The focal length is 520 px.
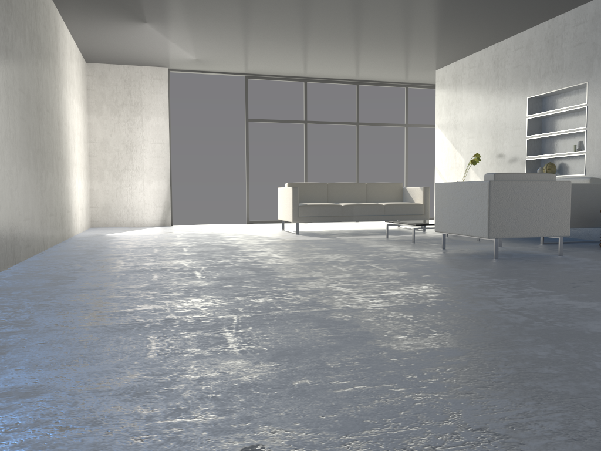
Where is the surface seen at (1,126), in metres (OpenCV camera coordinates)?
(-2.00, -0.66, 3.49)

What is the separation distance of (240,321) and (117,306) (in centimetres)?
65

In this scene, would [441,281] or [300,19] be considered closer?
[441,281]

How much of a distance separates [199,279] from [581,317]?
77.7 inches

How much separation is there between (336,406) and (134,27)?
608 cm

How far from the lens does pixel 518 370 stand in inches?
57.6

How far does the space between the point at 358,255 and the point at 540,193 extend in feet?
4.86

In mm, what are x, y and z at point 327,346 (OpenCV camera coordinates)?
(88, 396, 1710)

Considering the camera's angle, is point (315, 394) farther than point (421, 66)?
No

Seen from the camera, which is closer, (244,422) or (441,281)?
(244,422)

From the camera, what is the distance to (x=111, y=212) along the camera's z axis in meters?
8.09

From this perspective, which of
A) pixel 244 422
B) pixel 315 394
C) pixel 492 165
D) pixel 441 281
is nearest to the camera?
pixel 244 422

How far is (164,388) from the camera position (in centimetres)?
134

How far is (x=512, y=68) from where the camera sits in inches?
263

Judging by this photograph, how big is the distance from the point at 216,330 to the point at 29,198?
3.04 m

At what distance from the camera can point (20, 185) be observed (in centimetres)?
395

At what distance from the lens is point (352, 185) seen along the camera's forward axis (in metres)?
7.22

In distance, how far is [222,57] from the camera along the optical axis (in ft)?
25.0

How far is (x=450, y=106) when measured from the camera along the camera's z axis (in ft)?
26.5

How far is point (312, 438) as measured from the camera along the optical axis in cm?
106

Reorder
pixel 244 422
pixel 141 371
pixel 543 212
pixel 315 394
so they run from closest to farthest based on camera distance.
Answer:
pixel 244 422 → pixel 315 394 → pixel 141 371 → pixel 543 212

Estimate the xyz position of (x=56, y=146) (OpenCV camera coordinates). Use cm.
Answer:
(-252, -81, 537)

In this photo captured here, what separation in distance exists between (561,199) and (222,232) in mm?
4116
